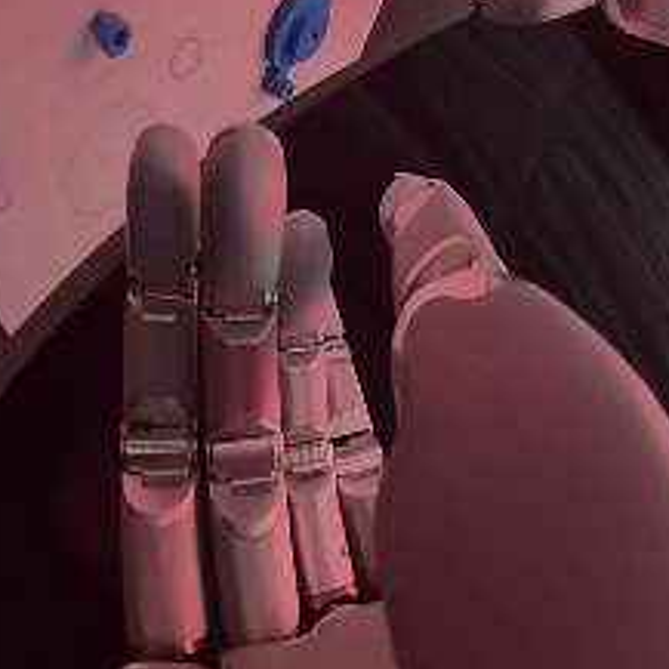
Operator: Depth of pixel (611,312) from the viewer?
(A) 1.21 metres
(B) 0.75 metres
Robot: (A) 1.21 metres
Operator: Range to pixel (615,214)?
(A) 1.47 metres
(B) 2.55 metres
(C) 0.85 metres
(D) 4.41 metres
Robot: (A) 1.47 metres
Operator: Pixel (602,192) — depth?
(A) 1.00 metres
(B) 0.68 metres
(C) 1.48 metres
(D) 0.46 metres
Robot: (C) 1.48 metres
Operator: Now find how far pixel (168,13) is from pixel (84,279).
(A) 0.28 metres
(B) 0.16 metres
(C) 0.49 metres
Robot: (B) 0.16 metres
